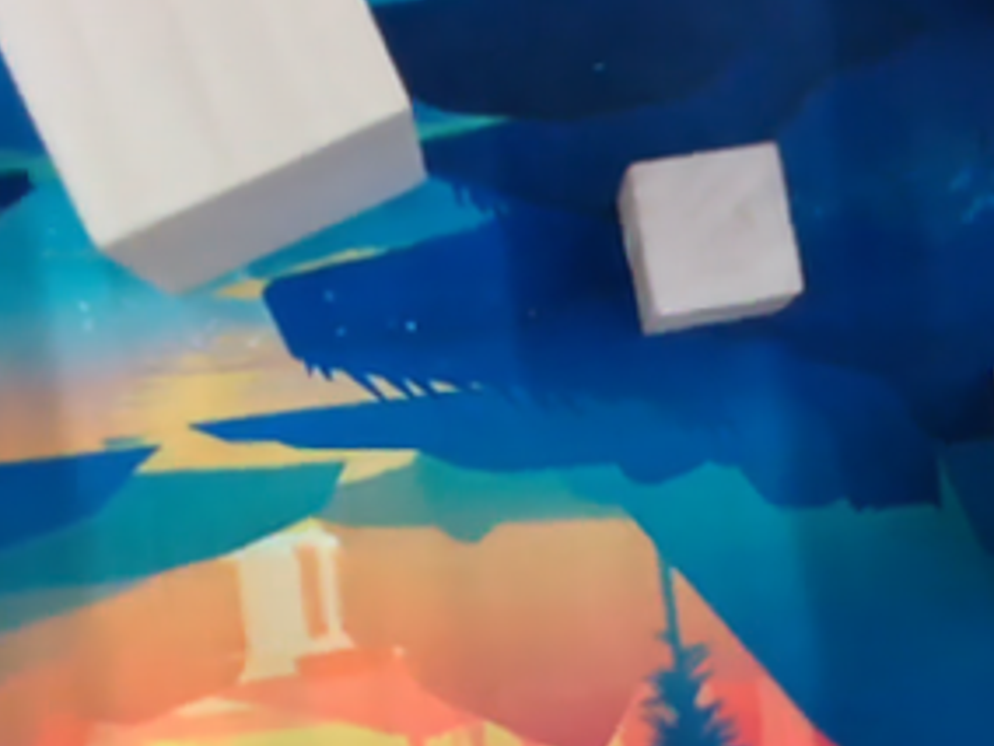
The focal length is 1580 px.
is the tiny cube at [708, 236] too wide for a gripper opening of 8 centimetres?
No.
answer left or right: which way must the tiny cube at [708, 236] move to be horizontally centred in the image?
Left.
